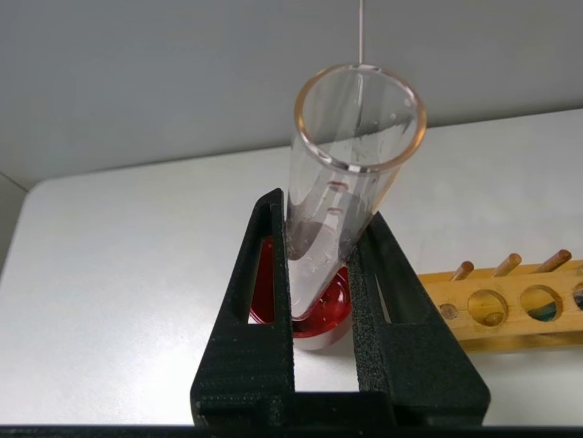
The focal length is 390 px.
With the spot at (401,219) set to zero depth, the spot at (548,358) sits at -6.9 cm.
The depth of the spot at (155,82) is 34.4 cm.
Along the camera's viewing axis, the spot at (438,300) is 24.4 cm out.
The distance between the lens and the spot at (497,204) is 36.0 cm.
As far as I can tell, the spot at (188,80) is 34.6 cm from the camera.
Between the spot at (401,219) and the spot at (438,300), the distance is 13.4 cm.
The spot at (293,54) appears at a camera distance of 32.8 cm.
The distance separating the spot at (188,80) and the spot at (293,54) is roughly 9.6 cm.
